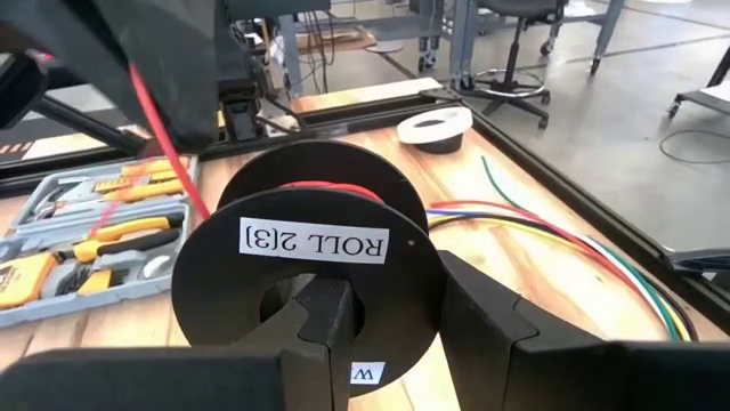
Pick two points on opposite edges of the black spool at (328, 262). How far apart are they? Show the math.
Real size ≈ 5.8 cm
Edge pixels: (203, 222), (441, 299)
Apparent size = √((441 - 203)² + (299 - 222)²) = 250 px
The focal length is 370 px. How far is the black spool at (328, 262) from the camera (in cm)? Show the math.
Distance from the camera = focal length × real size / apparent size = 370 × 5.8 / 250 = 8.6 cm
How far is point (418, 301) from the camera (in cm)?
9.0
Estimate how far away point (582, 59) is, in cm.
324.1
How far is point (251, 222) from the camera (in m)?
0.081
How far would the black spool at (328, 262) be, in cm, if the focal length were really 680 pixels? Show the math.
Distance from the camera = focal length × real size / apparent size = 680 × 5.8 / 250 = 15.8 cm
